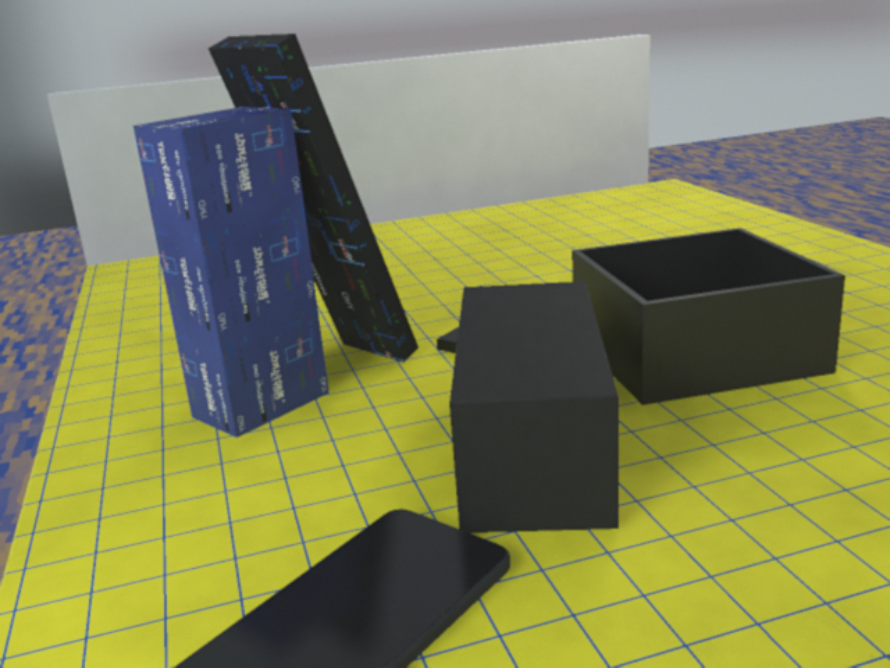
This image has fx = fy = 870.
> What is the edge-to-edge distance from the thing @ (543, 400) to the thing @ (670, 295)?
2.1 cm.
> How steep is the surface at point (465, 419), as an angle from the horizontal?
90 deg.
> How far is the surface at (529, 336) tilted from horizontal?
0 deg.
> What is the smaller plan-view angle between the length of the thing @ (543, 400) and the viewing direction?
5 deg.
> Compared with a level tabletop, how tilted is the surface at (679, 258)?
90 deg.
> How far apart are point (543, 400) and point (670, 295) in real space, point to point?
29.1 cm.
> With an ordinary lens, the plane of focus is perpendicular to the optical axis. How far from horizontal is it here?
69 deg.
